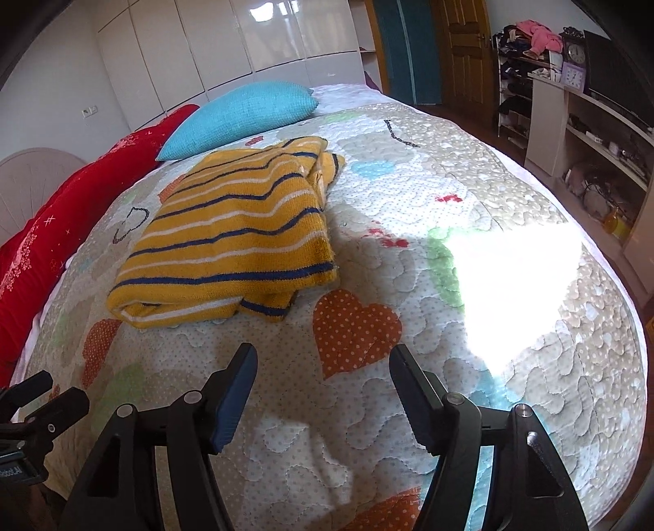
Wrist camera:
The spot at (428, 349) has a depth from the camera of 0.131 metres.
The estimated depth of the spot at (435, 450) from the camera is 0.061 metres.
The spot at (419, 123) has a depth from the camera of 0.330 metres.
In camera coordinates, the spot at (390, 185) has a depth of 0.243 metres.
The camera is separated from the spot at (287, 225) by 0.170 metres.
The segment joining the spot at (435, 450) and the spot at (128, 371) has a length of 0.232 metres.
